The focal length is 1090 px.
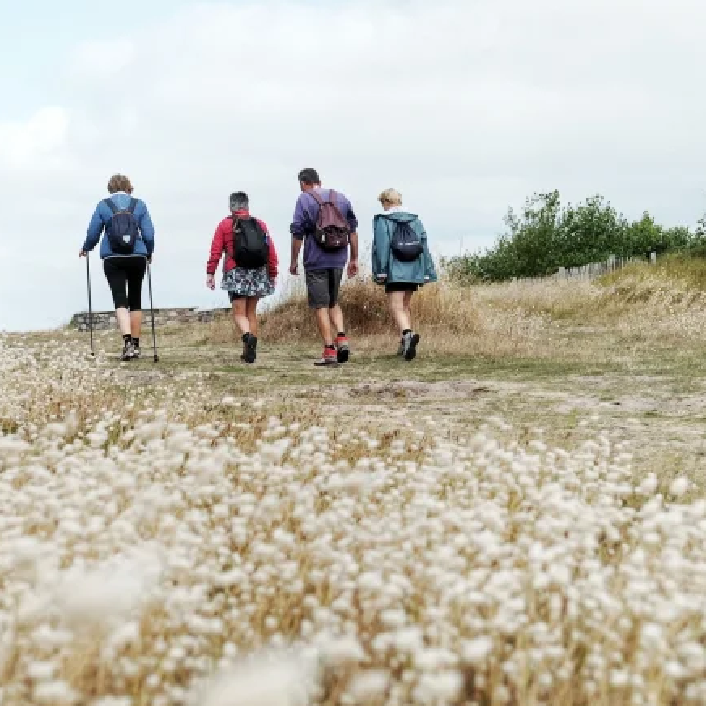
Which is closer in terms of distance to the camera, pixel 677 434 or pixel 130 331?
pixel 677 434

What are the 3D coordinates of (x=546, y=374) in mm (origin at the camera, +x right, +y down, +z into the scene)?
(2214, 250, 12483)

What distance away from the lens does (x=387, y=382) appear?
36.4 ft

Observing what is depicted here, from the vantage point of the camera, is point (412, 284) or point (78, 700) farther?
point (412, 284)

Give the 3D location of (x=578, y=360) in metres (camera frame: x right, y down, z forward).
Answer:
(2.94, 0.09, 14.22)

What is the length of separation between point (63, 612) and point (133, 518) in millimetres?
1415

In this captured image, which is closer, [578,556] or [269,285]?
[578,556]

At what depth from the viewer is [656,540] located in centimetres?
351

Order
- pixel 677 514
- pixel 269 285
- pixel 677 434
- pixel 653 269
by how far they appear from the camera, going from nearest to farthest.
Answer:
pixel 677 514 → pixel 677 434 → pixel 269 285 → pixel 653 269

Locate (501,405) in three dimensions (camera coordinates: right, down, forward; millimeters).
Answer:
(1341, 476, 9878)

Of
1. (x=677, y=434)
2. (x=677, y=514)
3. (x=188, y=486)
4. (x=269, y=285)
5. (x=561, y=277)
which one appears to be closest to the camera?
(x=677, y=514)

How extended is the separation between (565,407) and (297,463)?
13.8 ft

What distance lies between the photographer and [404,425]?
831 cm

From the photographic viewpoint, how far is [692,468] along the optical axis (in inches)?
262

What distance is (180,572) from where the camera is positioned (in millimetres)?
3303

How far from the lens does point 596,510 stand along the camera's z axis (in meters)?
4.27

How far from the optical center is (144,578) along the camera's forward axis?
2909 mm

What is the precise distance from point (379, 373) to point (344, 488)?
863 centimetres

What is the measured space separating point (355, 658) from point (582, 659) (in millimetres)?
983

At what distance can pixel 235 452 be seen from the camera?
18.5ft

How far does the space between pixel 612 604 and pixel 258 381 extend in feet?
29.6

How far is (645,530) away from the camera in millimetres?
3933

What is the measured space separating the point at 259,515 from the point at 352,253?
9.40 m
